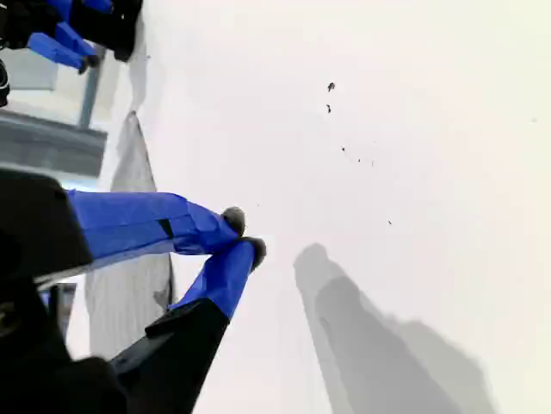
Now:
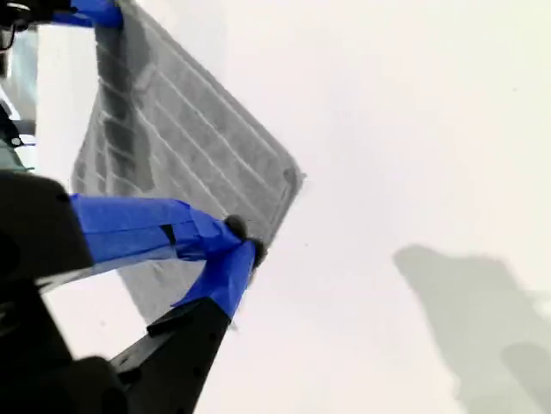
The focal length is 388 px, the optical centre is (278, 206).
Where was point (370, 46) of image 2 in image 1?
[202, 166]
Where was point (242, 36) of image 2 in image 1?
[161, 158]
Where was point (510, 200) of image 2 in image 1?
[245, 299]
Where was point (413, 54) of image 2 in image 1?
[216, 173]
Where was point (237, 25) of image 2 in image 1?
[161, 150]
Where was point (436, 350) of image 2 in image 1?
out of view
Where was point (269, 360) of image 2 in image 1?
out of view
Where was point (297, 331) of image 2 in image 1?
out of view
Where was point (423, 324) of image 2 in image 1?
out of view
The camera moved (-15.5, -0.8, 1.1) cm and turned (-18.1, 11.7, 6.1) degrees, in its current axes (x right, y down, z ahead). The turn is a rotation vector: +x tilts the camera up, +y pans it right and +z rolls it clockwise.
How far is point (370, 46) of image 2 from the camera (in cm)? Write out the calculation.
In image 1: (202, 166)
Lens distortion: small
Without the rotation = (202, 166) rotated by (18.1, -11.7, -6.1) degrees = (92, 40)
Shift in x = 92 - 370 = -278 px
Pixels from centre = 92 - 278 = -186 px
Depth = (focal length × move right - pixels from centre × move ahead) / shift = (388 × (-15.5) - (-186) × 1.1) / (-278) = (-6014 - (-204.6)) / (-278) = -5809.4 / (-278) = 20.9 cm
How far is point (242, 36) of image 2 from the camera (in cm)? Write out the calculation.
In image 1: (161, 158)
Lens distortion: small
Without the rotation = (161, 158) rotated by (18.1, -11.7, -6.1) degrees = (37, 33)
Shift in x = 37 - 242 = -205 px
Pixels from centre = 37 - 278 = -241 px
Depth = (focal length × move right - pixels from centre × move ahead) / shift = (388 × (-15.5) - (-241) × 1.1) / (-205) = (-6014 - (-265.1)) / (-205) = -5748.9 / (-205) = 28.0 cm
